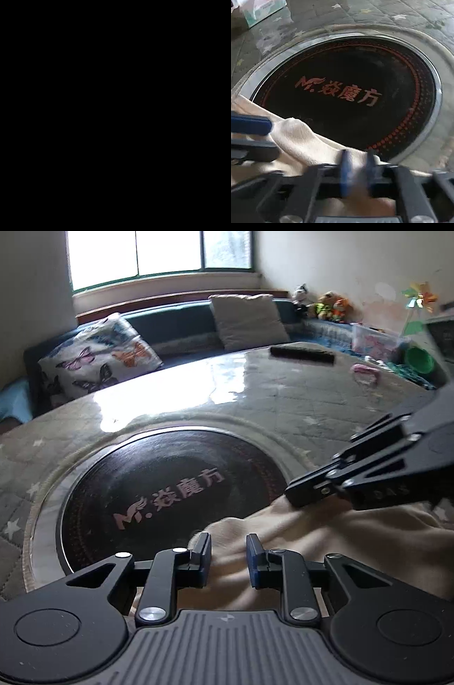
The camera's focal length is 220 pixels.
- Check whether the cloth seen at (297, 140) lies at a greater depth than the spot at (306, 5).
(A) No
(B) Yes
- (A) No
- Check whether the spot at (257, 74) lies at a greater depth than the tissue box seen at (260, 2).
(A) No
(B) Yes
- (A) No
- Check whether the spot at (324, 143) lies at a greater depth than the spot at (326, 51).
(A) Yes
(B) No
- (B) No
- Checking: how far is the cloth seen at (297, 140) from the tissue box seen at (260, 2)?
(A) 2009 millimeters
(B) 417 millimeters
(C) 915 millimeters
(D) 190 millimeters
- (B) 417 millimeters
